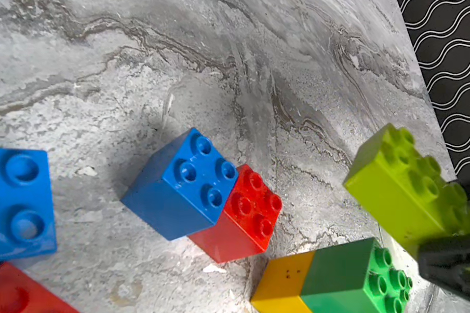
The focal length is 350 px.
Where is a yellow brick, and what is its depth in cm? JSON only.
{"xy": [277, 301], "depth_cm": 19.5}
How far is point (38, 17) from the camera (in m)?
0.161
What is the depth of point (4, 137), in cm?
13.9
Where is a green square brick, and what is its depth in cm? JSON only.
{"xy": [357, 293], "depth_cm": 16.3}
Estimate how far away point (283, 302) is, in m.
0.194
